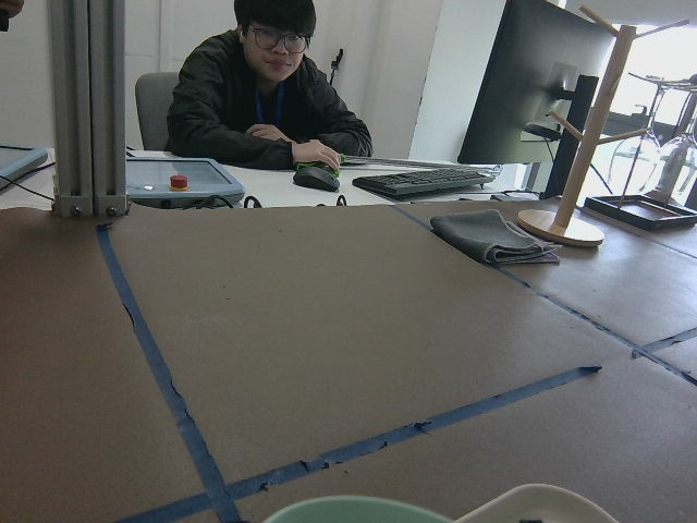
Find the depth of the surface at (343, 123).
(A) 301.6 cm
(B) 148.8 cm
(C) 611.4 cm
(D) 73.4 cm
(B)
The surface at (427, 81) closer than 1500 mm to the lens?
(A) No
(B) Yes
(A)
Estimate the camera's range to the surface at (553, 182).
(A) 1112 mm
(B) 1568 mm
(A)
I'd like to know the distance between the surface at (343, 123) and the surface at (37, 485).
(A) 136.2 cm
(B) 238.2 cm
(A)
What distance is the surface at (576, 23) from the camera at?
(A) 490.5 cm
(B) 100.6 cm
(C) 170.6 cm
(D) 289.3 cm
(B)
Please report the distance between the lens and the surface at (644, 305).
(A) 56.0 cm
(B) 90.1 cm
(A)
